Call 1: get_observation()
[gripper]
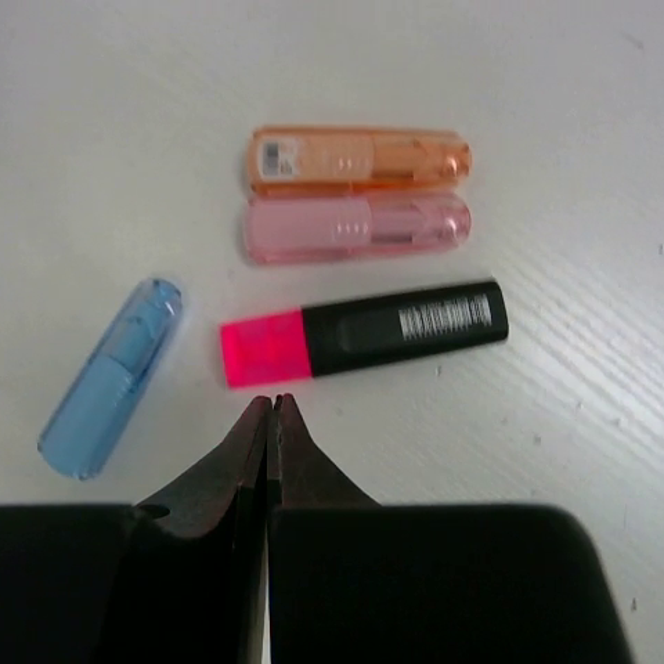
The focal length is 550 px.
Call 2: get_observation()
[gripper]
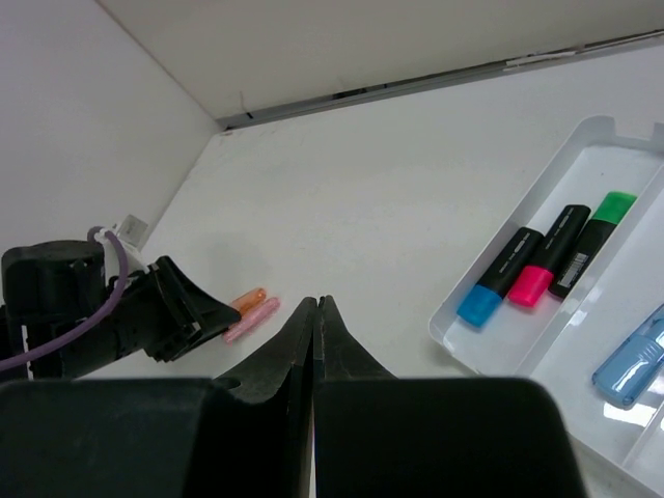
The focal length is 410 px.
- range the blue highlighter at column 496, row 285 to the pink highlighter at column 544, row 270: 1.6 in
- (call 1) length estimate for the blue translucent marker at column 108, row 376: 3.4 in
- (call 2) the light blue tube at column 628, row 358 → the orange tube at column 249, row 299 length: 15.5 in
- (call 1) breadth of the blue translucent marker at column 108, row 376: 1.0 in
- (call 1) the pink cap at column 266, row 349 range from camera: 8.0 in
